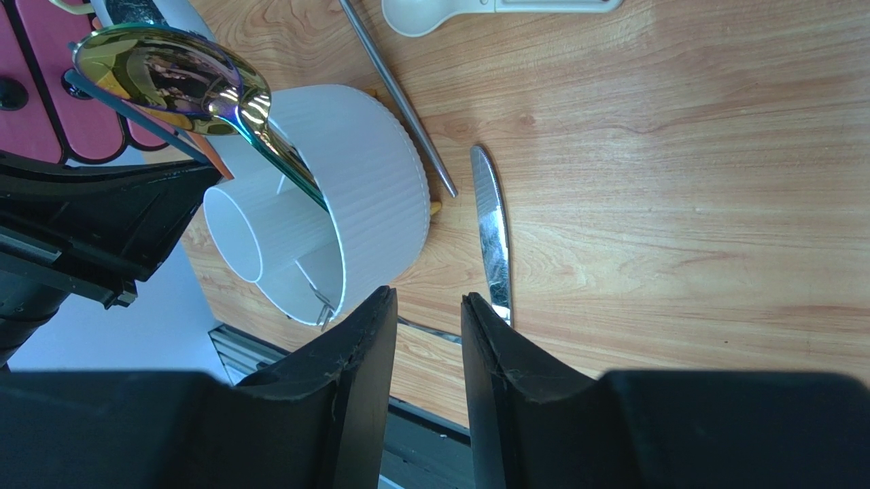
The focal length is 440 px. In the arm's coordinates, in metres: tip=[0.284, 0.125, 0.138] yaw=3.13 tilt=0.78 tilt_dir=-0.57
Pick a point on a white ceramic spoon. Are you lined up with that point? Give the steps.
White ceramic spoon: pixel (406, 21)
Where the gripper would land if it went straight down: (582, 187)
Offset right in the picture ≈ -0.111 m
Offset up in the picture ≈ 0.079 m
Picture right, in the arm's axes = (cos(yaw), sin(yaw)) = (cos(3.13), sin(3.13)) = (-1.000, 0.012)
Picture up, in the arm's axes = (-sin(yaw), cos(yaw)) = (-0.012, -1.000)
Move = offset right × picture right + offset up × picture up = -0.111 × (-1.000, 0.012) + 0.079 × (-0.012, -1.000) = (0.110, -0.080) m
New position = tip + move = (0.284, 0.125) + (0.110, -0.080) = (0.394, 0.045) m
Length of the move = √(0.110² + (-0.080)²) = 0.136 m
Lined up (within 0.02 m)? 0.136 ≥ 0.02, so no
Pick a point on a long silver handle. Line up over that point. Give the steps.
Long silver handle: pixel (394, 89)
Where the gripper would land if it went straight down: (582, 187)
Offset right in the picture ≈ -0.130 m
Offset up in the picture ≈ 0.038 m
Picture right, in the arm's axes = (cos(yaw), sin(yaw)) = (cos(3.13), sin(3.13)) = (-1.000, 0.012)
Picture up, in the arm's axes = (-sin(yaw), cos(yaw)) = (-0.012, -1.000)
Move = offset right × picture right + offset up × picture up = -0.130 × (-1.000, 0.012) + 0.038 × (-0.012, -1.000) = (0.130, -0.040) m
New position = tip + move = (0.284, 0.125) + (0.130, -0.040) = (0.414, 0.085) m
Length of the move = √(0.130² + (-0.040)²) = 0.136 m
Lined up already (within 0.02 m)? 0.136 ≥ 0.02, so no
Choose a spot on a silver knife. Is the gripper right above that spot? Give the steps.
Silver knife: pixel (487, 192)
Where the gripper would land if it went straight down: (582, 187)
Offset right in the picture ≈ -0.058 m
Offset up in the picture ≈ -0.017 m
Picture right, in the arm's axes = (cos(yaw), sin(yaw)) = (cos(3.13), sin(3.13)) = (-1.000, 0.012)
Picture up, in the arm's axes = (-sin(yaw), cos(yaw)) = (-0.012, -1.000)
Move = offset right × picture right + offset up × picture up = -0.058 × (-1.000, 0.012) + (-0.017) × (-0.012, -1.000) = (0.058, 0.016) m
New position = tip + move = (0.284, 0.125) + (0.058, 0.016) = (0.342, 0.141) m
Length of the move = √(0.058² + 0.016²) = 0.060 m
Lined up (within 0.02 m)? 0.060 ≥ 0.02, so no
